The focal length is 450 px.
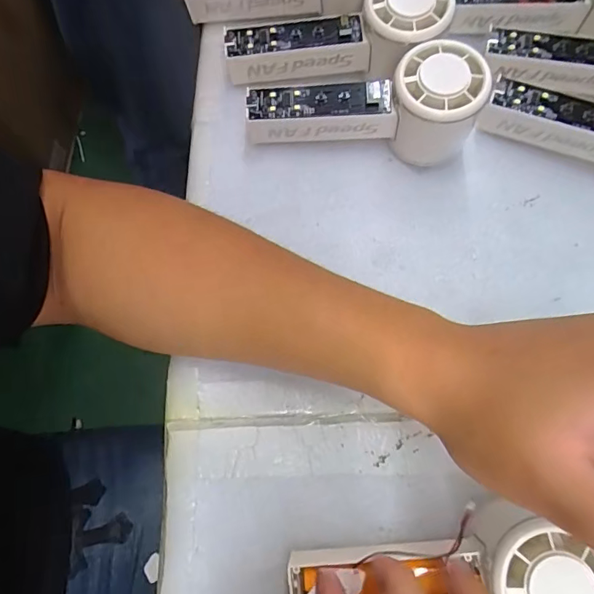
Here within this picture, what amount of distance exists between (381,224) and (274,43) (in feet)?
0.467

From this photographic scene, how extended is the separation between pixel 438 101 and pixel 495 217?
0.096 m

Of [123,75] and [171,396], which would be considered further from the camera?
[123,75]

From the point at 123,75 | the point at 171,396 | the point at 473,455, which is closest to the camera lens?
the point at 473,455

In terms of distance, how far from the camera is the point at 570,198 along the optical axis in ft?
1.069

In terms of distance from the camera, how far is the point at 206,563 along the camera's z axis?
25.1 centimetres

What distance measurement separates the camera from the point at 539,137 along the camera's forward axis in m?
0.317

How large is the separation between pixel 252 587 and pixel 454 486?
127 mm

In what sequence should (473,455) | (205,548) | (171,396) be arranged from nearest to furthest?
(473,455) → (205,548) → (171,396)

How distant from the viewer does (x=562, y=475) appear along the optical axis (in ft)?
0.455

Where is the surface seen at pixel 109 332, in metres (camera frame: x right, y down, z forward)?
(-0.109, 0.021, 0.263)

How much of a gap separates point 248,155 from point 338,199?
0.072 m

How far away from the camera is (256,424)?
0.892 ft

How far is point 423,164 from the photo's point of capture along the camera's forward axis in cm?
32.2

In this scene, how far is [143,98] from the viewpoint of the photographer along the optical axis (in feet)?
2.098

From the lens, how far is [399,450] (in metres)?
0.270

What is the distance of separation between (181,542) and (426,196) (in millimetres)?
267

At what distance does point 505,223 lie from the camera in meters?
0.318

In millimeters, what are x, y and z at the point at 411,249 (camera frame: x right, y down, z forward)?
(78, -32, 308)

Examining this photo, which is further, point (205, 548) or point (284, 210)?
point (284, 210)

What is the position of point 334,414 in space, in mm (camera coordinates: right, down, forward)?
(23, 72, 275)

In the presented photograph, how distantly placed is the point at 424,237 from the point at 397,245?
2.0 cm
